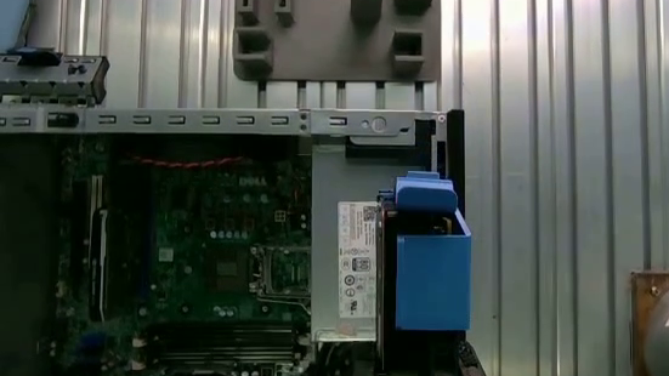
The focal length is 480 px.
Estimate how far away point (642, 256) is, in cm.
49.3
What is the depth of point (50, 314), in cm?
43.8
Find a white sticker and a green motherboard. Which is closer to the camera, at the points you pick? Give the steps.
White sticker: pixel (357, 258), depth ≈ 32.3 cm
Green motherboard: pixel (185, 252), depth ≈ 45.3 cm
Compare the depths: 32.3 < 45.3
Closer to the camera: white sticker
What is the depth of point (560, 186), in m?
0.494
